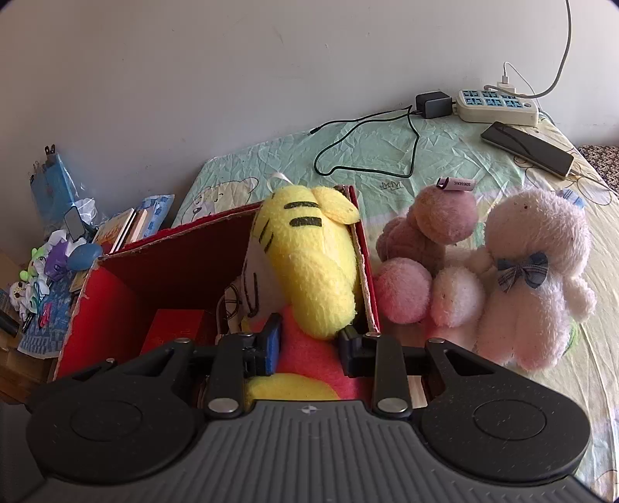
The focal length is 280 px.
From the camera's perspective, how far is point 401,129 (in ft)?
1.57

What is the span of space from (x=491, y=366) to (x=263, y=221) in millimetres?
132

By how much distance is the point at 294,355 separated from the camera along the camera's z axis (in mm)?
121

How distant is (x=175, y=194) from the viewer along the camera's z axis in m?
0.71

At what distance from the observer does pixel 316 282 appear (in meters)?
0.13

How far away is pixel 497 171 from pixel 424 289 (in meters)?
0.31

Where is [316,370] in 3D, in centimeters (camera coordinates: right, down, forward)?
(0.2, 4.7, 10.7)

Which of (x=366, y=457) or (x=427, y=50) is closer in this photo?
(x=366, y=457)

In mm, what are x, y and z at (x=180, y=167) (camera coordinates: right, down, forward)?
(-325, -209, 654)

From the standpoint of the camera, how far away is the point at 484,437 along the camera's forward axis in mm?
41

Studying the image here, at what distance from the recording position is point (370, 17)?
15.49 inches

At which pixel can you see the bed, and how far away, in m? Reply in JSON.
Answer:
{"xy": [426, 155], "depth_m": 0.412}

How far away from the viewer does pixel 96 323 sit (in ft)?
0.81

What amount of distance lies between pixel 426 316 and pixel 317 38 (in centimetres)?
51.4

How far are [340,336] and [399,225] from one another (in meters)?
0.13

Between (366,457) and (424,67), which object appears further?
(424,67)

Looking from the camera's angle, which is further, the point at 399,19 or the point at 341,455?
the point at 399,19

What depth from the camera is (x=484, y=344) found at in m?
0.15
